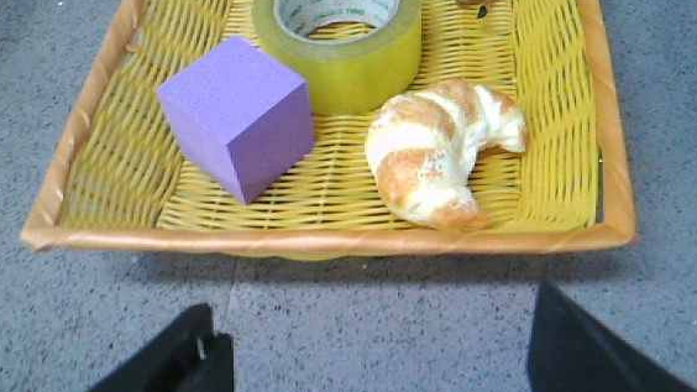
### Need depth of the yellow basket from the camera. I need it in centimeters.
about 33.2 centimeters

### depth of the tape @ (352,74)
I need it in centimeters.
about 36.9 centimeters

### Checking: how far is the purple block from my camera right now? I need it in centimeters.
about 32.3 centimeters

### Measure how far the purple block @ (237,105) and the yellow basket @ (119,191) are from each other. I need it in centimeters.
about 8.0 centimeters

### How far should the jaws open to grab the purple block? I need it in centimeters.
about 8.1 centimeters

